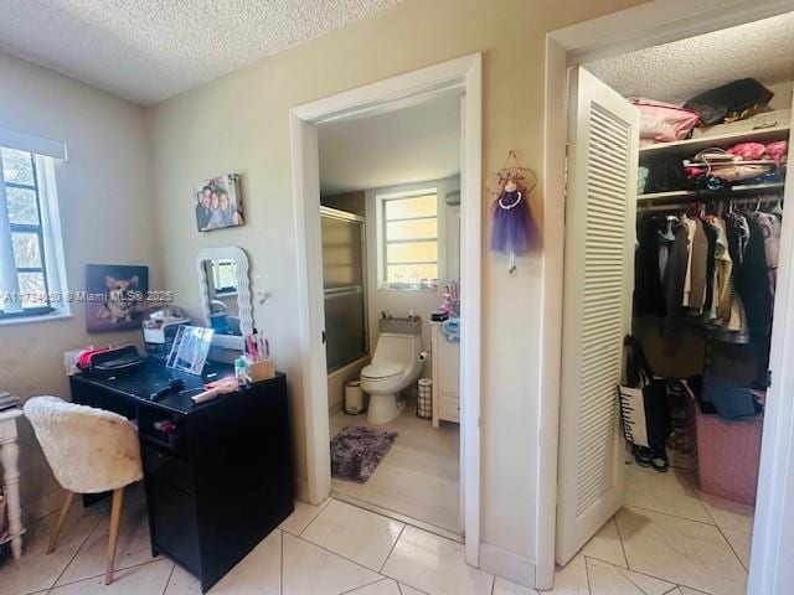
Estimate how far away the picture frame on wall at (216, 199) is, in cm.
180.0
